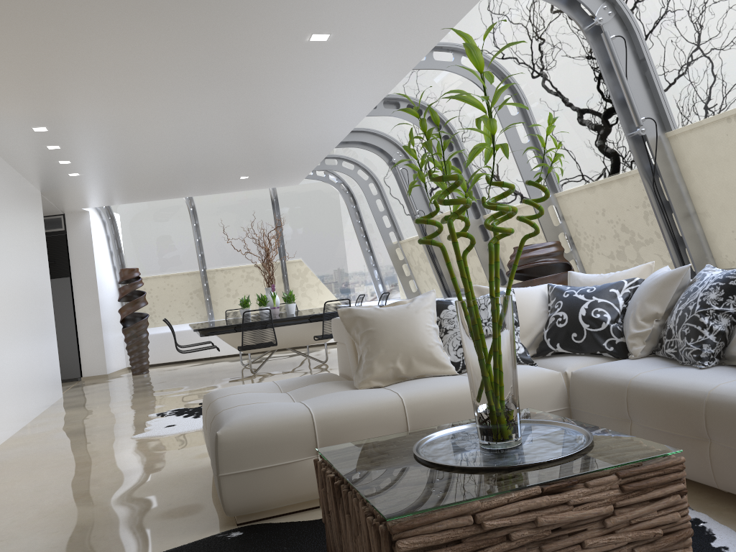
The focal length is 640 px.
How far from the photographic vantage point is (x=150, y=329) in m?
12.3

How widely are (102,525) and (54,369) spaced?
20.3 feet

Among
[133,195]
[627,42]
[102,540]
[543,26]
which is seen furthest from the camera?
[133,195]

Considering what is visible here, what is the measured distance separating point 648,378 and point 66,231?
10.5 meters

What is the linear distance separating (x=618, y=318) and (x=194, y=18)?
3.25 m

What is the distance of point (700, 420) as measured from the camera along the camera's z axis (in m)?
2.55

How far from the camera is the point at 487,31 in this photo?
238cm

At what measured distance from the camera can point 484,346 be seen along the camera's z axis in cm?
217

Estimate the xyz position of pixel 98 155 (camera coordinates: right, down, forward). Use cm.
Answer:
(-312, -139, 737)

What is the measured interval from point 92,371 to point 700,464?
412 inches

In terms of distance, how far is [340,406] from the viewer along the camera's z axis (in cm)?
310

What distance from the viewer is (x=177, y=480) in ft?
12.6

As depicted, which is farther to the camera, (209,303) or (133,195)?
(209,303)

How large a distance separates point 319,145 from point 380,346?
510cm

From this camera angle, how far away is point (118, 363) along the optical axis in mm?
11650

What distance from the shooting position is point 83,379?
11.0m

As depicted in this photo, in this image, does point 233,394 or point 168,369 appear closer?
point 233,394

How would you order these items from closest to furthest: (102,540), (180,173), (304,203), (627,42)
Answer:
(102,540) → (627,42) → (180,173) → (304,203)

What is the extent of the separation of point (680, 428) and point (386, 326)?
5.16 ft

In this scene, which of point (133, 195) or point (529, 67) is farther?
point (133, 195)

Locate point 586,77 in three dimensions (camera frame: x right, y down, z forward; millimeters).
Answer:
(1869, -1691, 5445)

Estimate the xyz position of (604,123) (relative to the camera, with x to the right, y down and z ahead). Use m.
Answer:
(2.03, -1.31, 5.47)

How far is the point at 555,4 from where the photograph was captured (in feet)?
15.5
